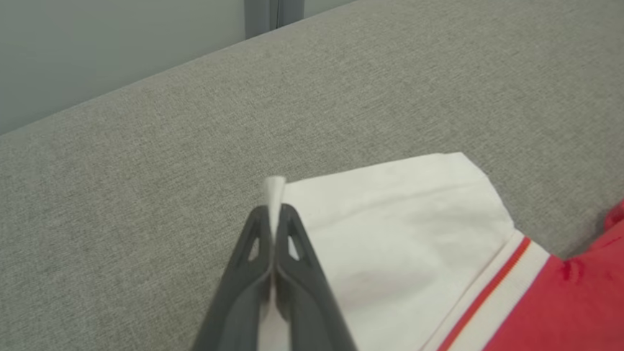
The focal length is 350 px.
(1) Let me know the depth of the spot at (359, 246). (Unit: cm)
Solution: around 16.3 cm
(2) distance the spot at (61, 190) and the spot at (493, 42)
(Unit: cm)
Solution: around 29.9 cm
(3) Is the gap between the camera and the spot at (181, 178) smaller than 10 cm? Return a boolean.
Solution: false
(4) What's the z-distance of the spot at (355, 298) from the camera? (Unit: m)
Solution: around 0.153 m
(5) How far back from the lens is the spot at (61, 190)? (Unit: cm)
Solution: around 16.8 cm
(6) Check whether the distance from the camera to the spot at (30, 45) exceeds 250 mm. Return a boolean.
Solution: true
